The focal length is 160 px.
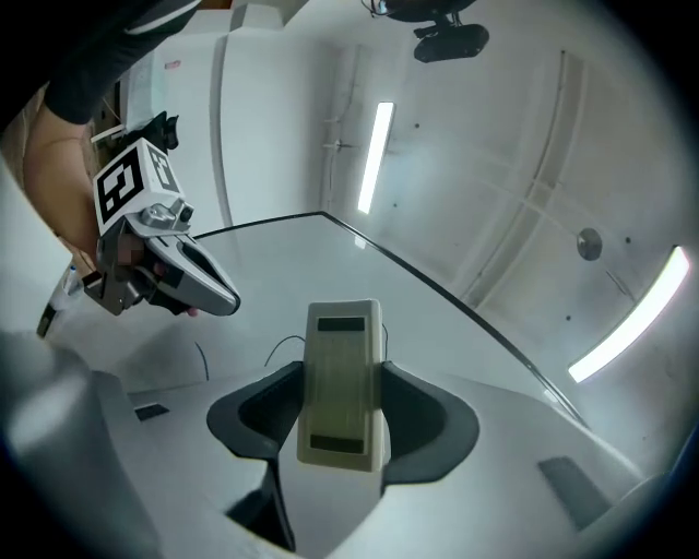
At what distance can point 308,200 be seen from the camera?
2941 mm

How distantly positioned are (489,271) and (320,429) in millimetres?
2149

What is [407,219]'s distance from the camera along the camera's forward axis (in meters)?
2.166

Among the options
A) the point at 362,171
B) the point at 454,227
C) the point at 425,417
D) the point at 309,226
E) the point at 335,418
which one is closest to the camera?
the point at 425,417

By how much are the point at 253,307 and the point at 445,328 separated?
0.275 meters

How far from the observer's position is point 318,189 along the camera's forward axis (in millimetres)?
2924

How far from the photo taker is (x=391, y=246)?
2.574 metres

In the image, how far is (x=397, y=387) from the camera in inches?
2.97

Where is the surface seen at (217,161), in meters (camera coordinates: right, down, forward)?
(-1.793, -1.629, 1.628)

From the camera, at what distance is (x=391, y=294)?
0.259 meters

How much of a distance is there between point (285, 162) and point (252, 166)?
0.533 meters

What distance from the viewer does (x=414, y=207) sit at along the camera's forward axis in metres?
2.017

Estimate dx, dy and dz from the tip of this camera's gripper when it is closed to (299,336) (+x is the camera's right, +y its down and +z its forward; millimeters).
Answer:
(-50, 16, 80)

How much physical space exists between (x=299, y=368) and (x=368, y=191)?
1.948m

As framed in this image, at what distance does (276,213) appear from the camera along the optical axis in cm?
271.1

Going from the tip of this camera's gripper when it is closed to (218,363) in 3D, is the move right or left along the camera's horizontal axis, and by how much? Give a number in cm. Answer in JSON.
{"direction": "left", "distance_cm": 13.5}

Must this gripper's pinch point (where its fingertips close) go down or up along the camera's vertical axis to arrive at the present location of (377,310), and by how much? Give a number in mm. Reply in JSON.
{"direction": "up", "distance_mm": 32}

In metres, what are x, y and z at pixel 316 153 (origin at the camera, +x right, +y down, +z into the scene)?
(-0.549, -2.185, 2.438)

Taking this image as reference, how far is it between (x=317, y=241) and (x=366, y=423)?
0.334m

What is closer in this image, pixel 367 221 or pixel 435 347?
pixel 435 347

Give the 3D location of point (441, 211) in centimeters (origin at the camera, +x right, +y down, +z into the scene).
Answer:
(115.2, -83.0, 178.0)

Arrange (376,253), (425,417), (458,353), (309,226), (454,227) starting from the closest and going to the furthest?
(425,417) → (458,353) → (376,253) → (309,226) → (454,227)

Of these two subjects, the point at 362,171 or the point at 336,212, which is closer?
the point at 362,171

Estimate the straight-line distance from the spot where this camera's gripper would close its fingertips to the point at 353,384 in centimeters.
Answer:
2.4

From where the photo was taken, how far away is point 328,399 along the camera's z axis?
0.281 ft

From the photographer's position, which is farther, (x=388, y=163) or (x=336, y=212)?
(x=336, y=212)

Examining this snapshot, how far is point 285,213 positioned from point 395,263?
3026 mm
